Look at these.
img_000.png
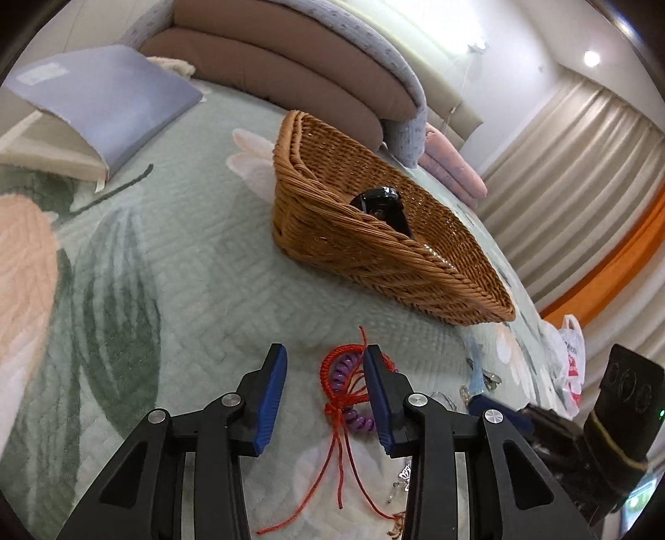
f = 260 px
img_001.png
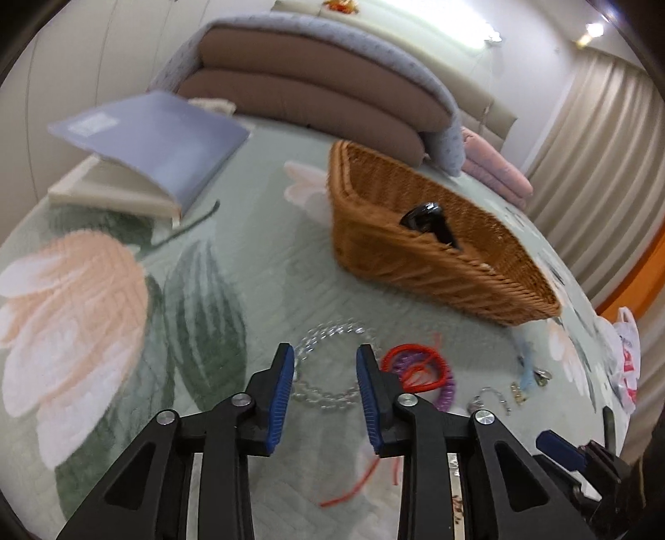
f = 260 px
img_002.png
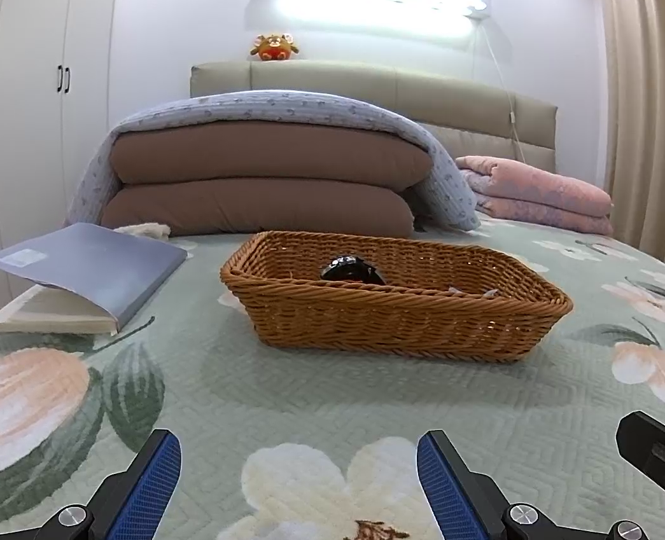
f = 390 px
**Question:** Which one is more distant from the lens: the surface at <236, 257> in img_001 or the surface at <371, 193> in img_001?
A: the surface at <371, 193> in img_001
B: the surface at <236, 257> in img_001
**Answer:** A

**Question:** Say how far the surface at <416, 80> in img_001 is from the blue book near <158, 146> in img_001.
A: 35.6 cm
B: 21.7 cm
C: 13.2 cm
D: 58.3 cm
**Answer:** D

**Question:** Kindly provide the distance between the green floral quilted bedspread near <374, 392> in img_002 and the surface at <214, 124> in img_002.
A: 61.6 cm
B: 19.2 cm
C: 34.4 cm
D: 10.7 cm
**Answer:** A

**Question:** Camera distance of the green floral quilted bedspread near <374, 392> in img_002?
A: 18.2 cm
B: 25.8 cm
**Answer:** B

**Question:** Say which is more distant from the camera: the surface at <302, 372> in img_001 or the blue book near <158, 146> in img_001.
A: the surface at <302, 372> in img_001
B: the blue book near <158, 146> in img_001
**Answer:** B

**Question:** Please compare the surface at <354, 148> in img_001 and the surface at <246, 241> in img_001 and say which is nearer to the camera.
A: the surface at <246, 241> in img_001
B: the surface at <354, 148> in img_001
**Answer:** A

